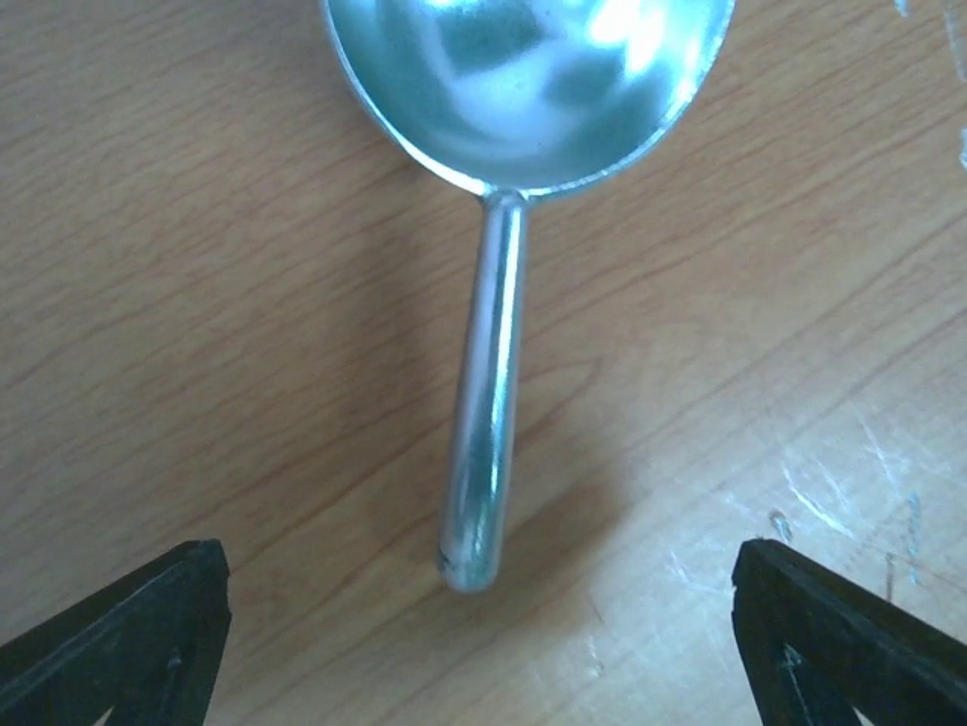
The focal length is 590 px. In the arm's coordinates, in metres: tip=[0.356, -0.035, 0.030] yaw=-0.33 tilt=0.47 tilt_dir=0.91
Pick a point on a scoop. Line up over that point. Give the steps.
Scoop: pixel (525, 102)
Going straight down, the gripper lands at: (480, 574)
Offset right in the image ≈ 0.007 m
Offset up in the image ≈ 0.078 m
Image right, in the arm's axes = (cos(yaw), sin(yaw)) = (cos(-0.33), sin(-0.33)) = (0.946, -0.324)
Image up, in the arm's axes = (-sin(yaw), cos(yaw)) = (0.324, 0.946)
Move = offset right · image right + offset up · image up = 0.007 · (0.946, -0.324) + 0.078 · (0.324, 0.946) = (0.032, 0.072) m
Target = tip + move = (0.356, -0.035) + (0.032, 0.072) = (0.388, 0.037) m
Length of the move = √(0.032² + 0.072²) = 0.079 m
Lined up before moving (within 0.02 m)? 0.079 ≥ 0.02, so no
